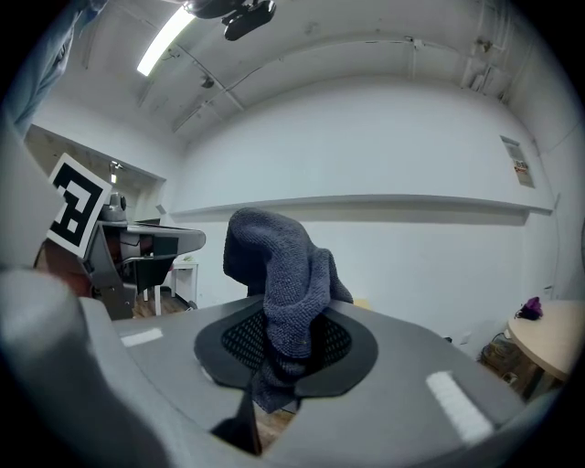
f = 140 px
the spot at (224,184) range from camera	59.3 in
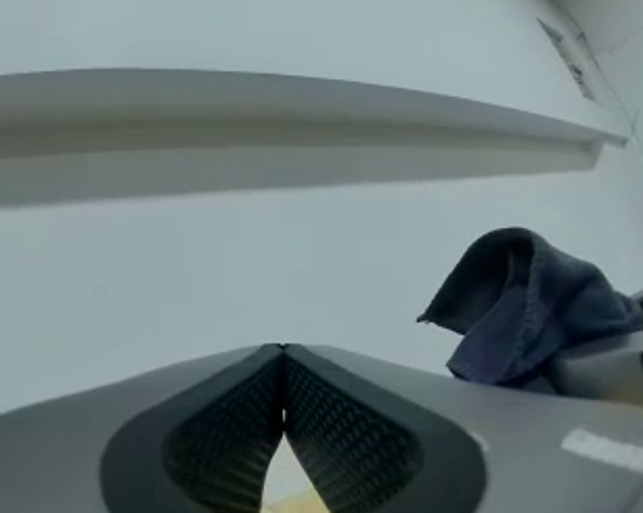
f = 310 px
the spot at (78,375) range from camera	16.8 in
